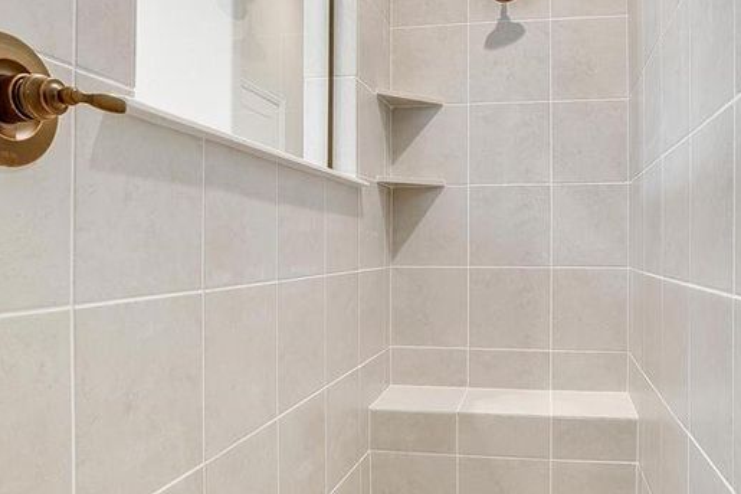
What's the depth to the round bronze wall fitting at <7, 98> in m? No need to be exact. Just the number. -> 0.9
